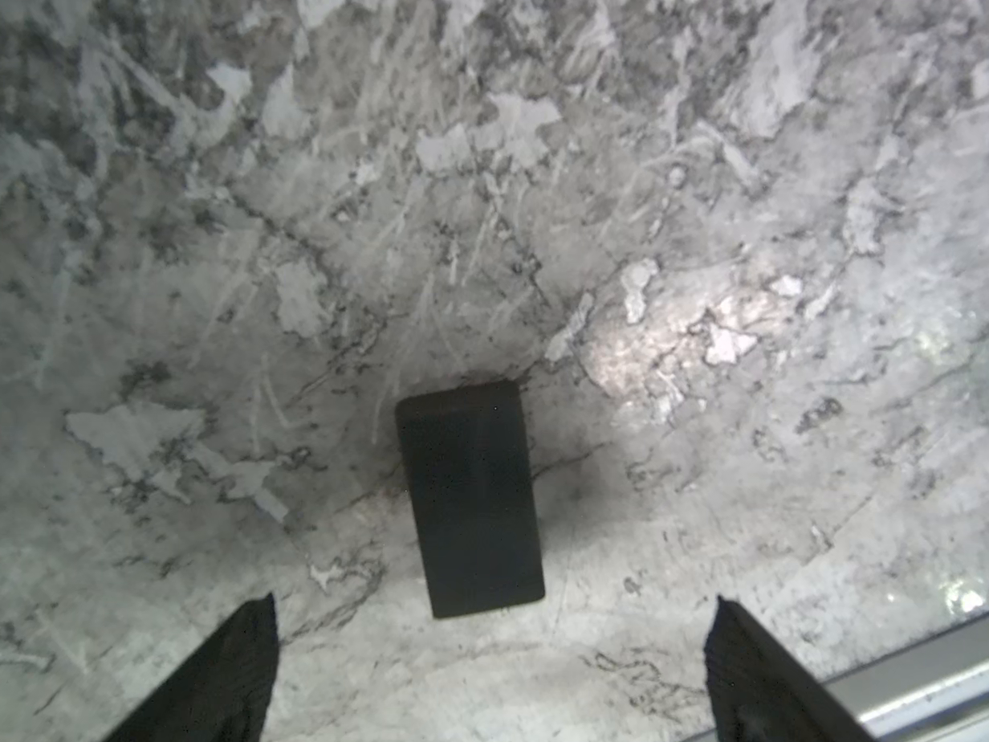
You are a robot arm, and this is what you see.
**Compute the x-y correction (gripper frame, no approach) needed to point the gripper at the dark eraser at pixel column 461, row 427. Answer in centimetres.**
The gripper should go 0.4 centimetres left and 2.5 centimetres up.

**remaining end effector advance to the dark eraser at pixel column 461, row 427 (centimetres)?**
Close to 2.0 centimetres.

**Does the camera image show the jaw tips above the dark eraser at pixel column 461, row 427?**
No.

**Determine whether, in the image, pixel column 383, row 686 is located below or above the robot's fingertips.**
Pixel column 383, row 686 appears below the robot's fingertips in the image.

